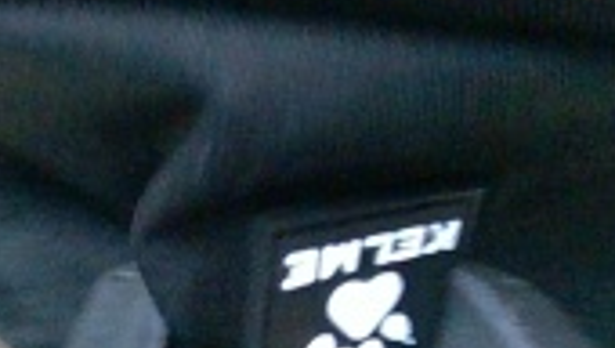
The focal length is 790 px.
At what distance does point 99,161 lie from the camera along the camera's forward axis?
83mm

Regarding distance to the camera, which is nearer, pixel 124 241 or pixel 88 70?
pixel 88 70

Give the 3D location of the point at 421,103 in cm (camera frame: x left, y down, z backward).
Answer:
(-1.0, -0.6, -7.4)

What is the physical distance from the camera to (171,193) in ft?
0.249

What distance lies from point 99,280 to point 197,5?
3.7cm

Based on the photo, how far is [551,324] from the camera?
79 mm

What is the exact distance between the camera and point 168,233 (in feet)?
0.257

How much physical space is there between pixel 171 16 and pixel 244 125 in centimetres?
1.2

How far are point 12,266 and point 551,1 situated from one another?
0.221ft

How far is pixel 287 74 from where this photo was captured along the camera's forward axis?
0.071m

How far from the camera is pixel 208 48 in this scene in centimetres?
7.1

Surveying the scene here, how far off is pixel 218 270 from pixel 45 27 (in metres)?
0.028

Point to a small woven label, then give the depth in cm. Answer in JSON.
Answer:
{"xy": [359, 309], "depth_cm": 8.7}

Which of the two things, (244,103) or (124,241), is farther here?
(124,241)

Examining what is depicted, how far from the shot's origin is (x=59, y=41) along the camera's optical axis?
7.2 cm

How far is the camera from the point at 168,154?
78mm

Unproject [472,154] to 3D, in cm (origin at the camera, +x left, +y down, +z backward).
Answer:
(-1.6, -0.2, -8.0)
